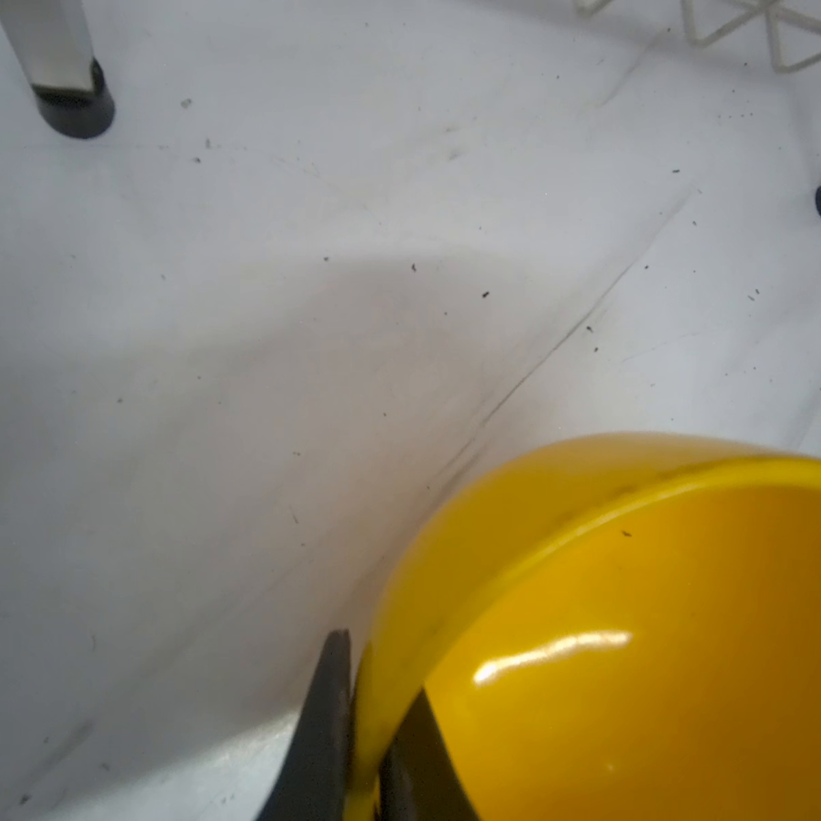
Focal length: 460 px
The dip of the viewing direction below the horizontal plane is 64 degrees.
